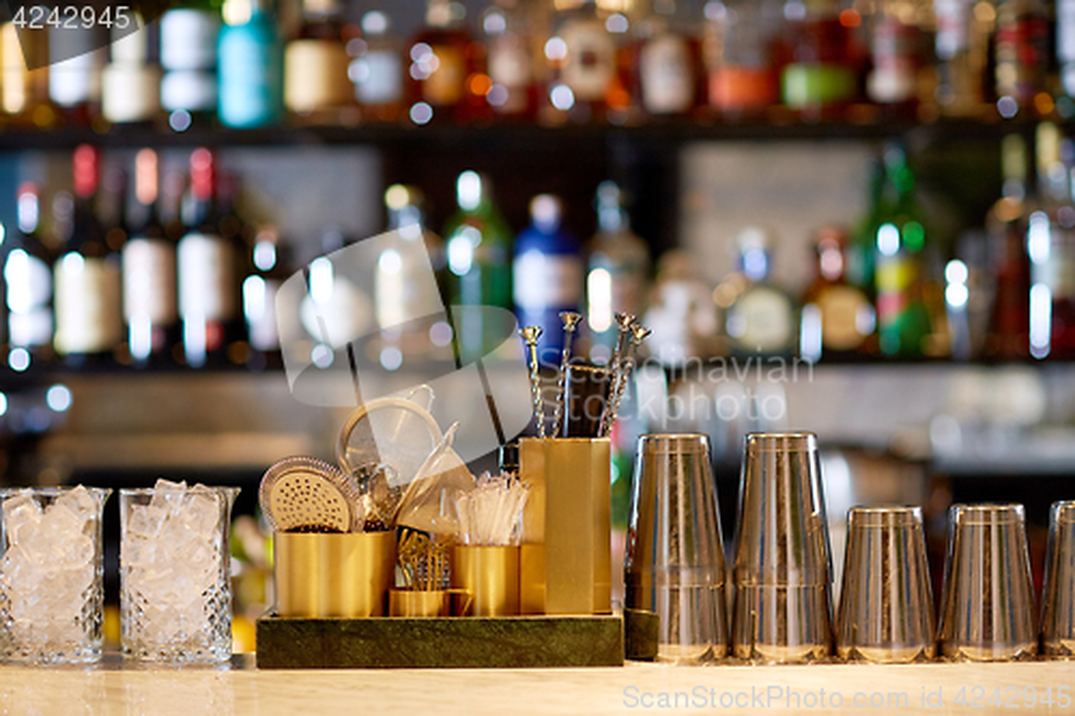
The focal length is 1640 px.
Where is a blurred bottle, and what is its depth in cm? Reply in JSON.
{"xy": [1011, 256], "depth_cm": 238.2}
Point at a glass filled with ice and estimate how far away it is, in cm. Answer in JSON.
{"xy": [177, 573], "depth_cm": 122.8}
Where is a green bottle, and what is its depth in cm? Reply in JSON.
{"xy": [899, 263], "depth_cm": 238.3}
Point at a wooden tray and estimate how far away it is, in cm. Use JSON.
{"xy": [435, 641], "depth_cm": 122.4}
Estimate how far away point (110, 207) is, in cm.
251.2
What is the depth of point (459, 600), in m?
1.240
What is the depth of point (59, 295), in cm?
233.4
